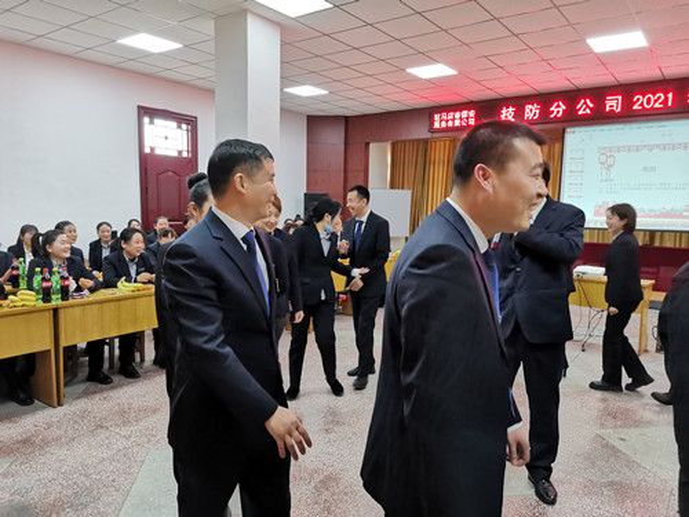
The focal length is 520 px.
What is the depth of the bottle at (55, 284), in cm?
389.2
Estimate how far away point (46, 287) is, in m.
3.83
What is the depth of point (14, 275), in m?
4.46
